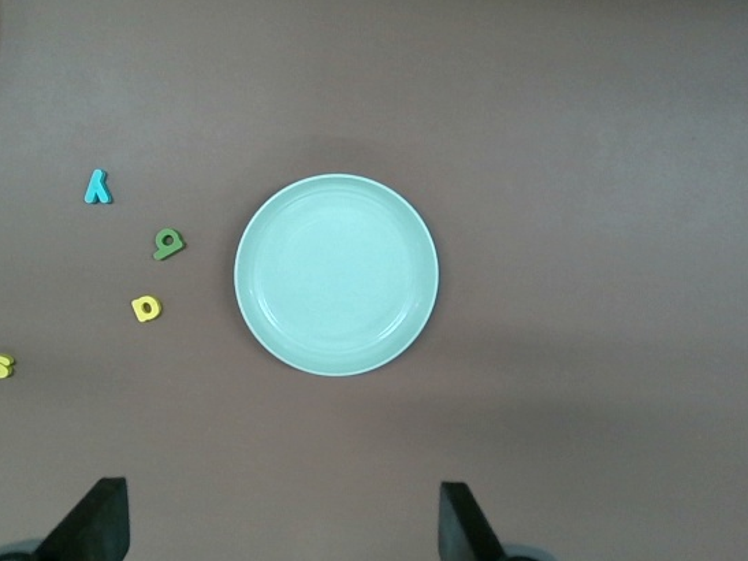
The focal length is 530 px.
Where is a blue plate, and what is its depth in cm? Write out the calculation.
Position in the image: (337, 263)
Edge pixels: (264, 346), (408, 202)
Size in pixels = √((408 - 264)² + (346 - 202)²) = 204 px
Actual size ≈ 20.1 cm
Distance from the camera = focal length · actual size / size in pixels = 530 · 20.1 / 204 = 52.2 cm
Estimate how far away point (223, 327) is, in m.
0.552
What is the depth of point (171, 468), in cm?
58.0
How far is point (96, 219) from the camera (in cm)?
53.3
